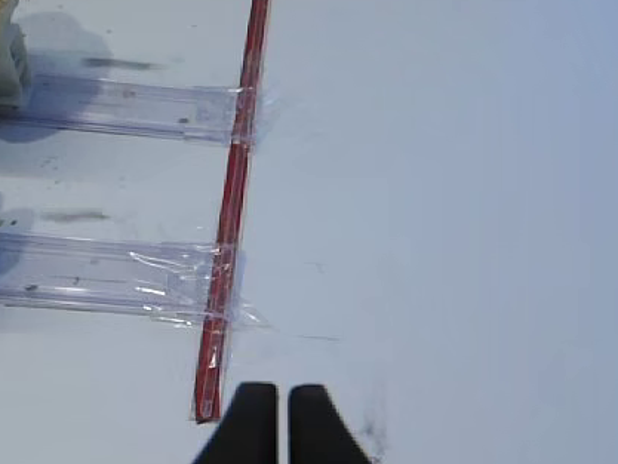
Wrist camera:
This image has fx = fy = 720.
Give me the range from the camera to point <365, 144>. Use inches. 15.6 inches
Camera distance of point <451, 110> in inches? 16.4 inches
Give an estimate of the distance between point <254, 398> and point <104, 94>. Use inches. 12.8 inches
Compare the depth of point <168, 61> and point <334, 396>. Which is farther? Point <168, 61>
